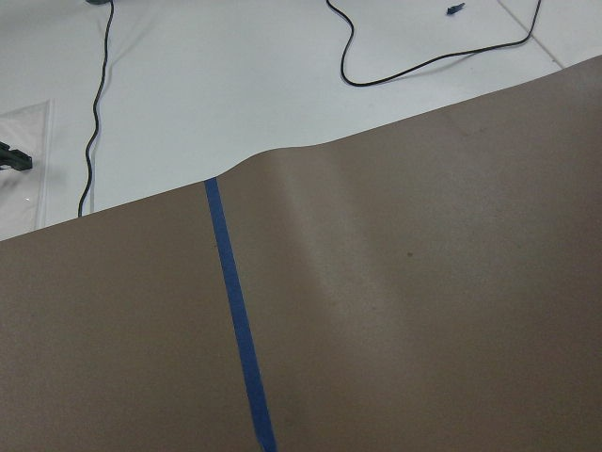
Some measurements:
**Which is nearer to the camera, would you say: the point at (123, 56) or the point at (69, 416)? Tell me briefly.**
The point at (69, 416) is in front.

